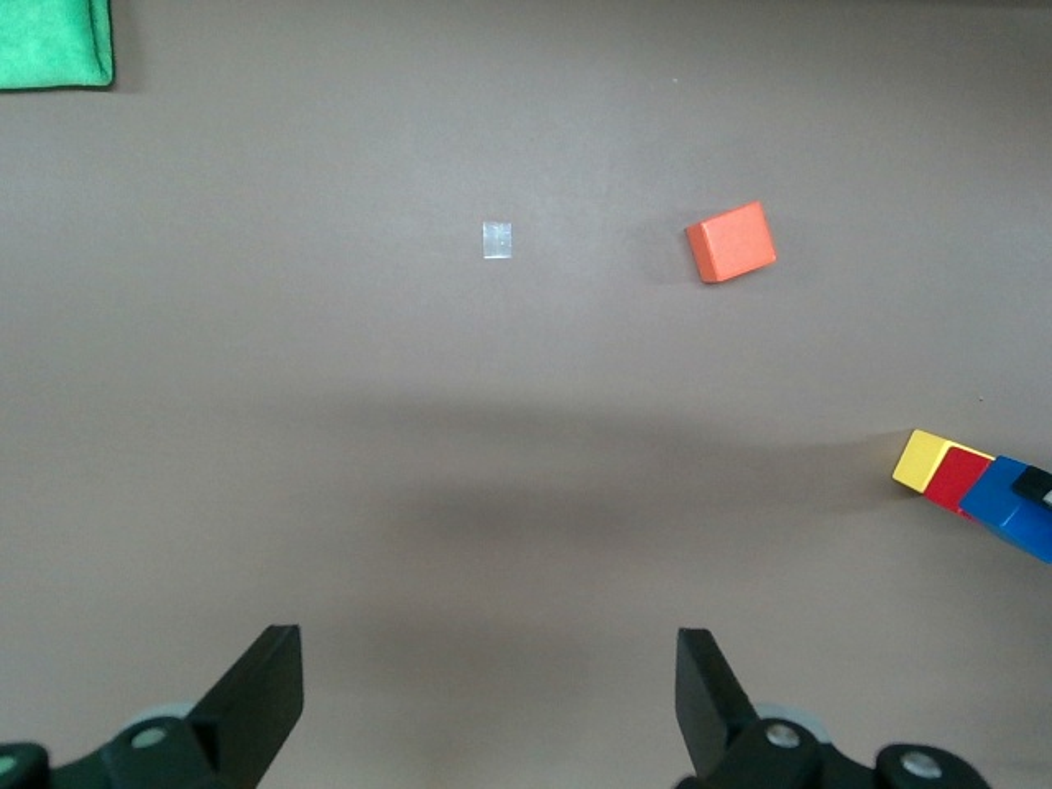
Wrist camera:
I'd like to know the width of the orange cube.
approx. 0.058 m
Quick one: depth of the red block seen at x=962, y=467?
approx. 0.502 m
Along the viewing direction, how far away is the orange cube?
approx. 0.500 m
Nearer to camera: the yellow block seen at x=926, y=451, or the blue block seen at x=1021, y=521?
the blue block
If you stretched a string from the orange cube seen at x=732, y=245 straight to the blue block seen at x=1021, y=521, how long would it be?
approx. 0.277 m
Please compute the straight-line distance between the yellow block seen at x=926, y=451 and the red block seen at x=962, y=467.
approx. 0.045 m
